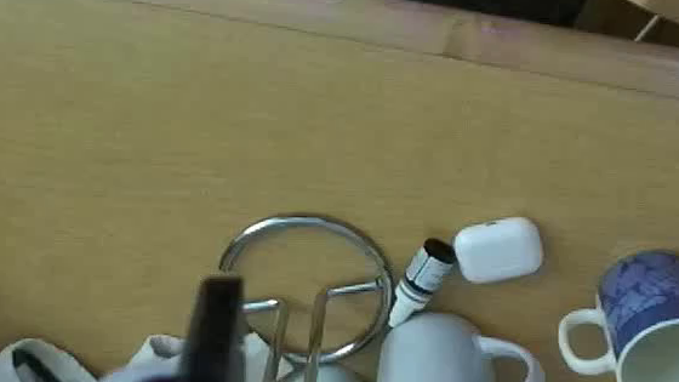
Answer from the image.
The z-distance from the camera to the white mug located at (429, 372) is 62.2 cm.
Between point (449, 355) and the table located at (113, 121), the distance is 29.1 cm.
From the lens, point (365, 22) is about 57.8 cm away.
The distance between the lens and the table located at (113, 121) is 62.6 cm.
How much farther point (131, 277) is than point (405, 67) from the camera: 10.0 cm.
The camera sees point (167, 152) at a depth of 63.6 cm.
